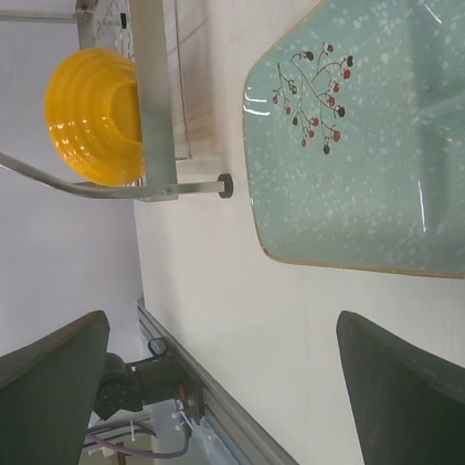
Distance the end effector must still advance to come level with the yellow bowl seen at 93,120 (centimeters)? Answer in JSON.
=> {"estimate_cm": 25.5}
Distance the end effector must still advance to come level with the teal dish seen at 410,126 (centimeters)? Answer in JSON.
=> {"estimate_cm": 9.4}
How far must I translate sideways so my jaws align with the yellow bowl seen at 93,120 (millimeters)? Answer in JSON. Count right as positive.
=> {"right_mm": -112}
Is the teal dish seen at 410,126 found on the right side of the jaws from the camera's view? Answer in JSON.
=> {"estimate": true}
